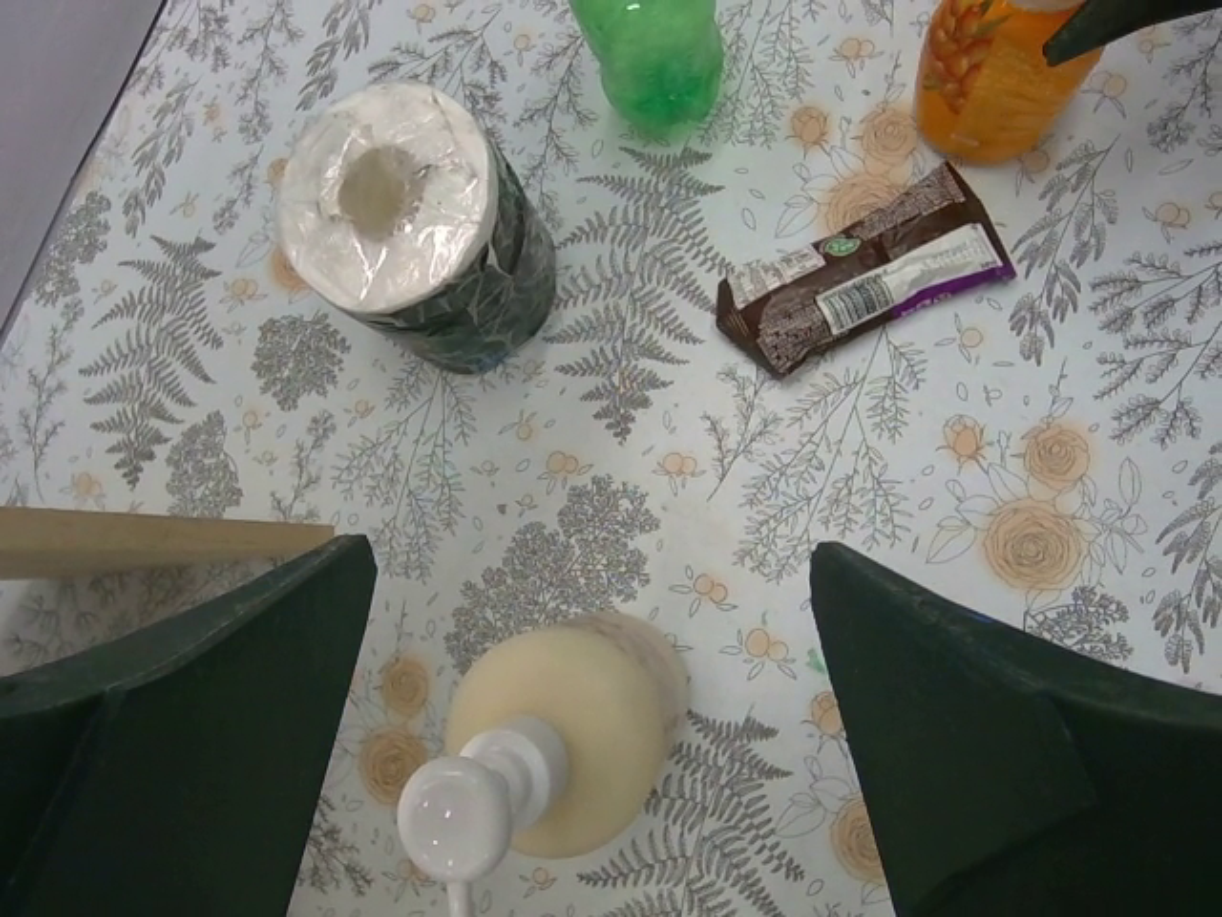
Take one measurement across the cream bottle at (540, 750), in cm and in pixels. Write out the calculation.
Actual span ≈ 7.3 cm
Edges: (490, 651), (591, 848)
Apparent span = √((591 - 490)² + (848 - 651)²) = 221 px
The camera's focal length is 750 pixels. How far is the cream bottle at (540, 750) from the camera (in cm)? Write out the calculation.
Distance = focal length × actual span / apparent span = 750 × 7.3 / 221 = 24.8 cm
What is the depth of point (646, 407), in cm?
37.7
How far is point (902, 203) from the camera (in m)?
0.344
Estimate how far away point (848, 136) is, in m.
0.369
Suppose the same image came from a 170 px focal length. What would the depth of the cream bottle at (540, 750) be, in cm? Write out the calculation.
Distance = focal length × actual span / apparent span = 170 × 7.3 / 221 = 5.6 cm
